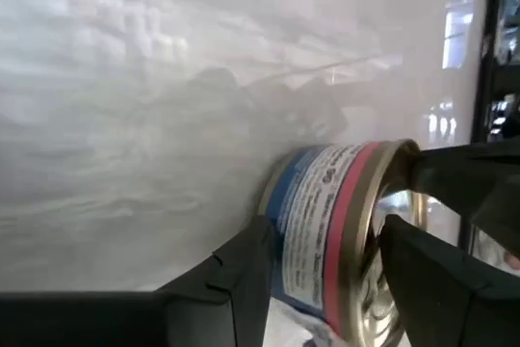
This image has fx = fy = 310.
To center the can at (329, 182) on the tool axis, the gripper moves 0.001 meters to the right and 0.016 meters up.
The along-axis distance from the fingertips to the can works out to 0.005 meters.
